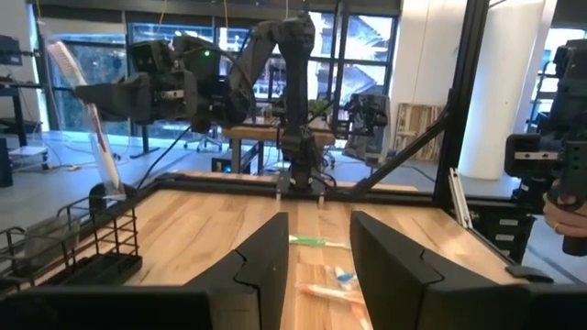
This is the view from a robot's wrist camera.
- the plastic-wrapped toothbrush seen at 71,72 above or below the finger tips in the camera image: above
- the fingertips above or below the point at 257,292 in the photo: above
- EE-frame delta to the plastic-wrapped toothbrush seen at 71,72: 26.1 centimetres to the left, 4.3 centimetres up and 24.8 centimetres forward
